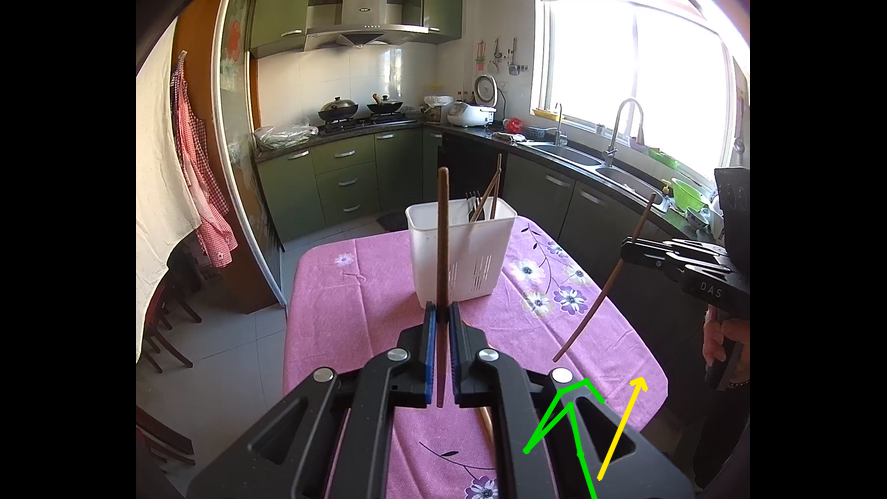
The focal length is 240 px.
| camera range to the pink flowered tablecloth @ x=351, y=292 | 39 cm. |
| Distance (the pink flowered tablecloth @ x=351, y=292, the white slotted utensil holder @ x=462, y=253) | 22 cm. |
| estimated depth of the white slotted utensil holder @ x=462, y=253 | 31 cm. |
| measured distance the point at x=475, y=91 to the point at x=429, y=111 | 39 cm. |
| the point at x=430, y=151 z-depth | 168 cm. |
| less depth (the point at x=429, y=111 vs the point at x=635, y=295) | The point at x=635, y=295. |
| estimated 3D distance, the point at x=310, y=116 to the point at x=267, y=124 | 40 cm. |
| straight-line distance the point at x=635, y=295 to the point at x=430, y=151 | 161 cm. |
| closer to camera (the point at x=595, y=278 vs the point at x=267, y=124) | The point at x=595, y=278. |
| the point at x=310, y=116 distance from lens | 153 cm. |
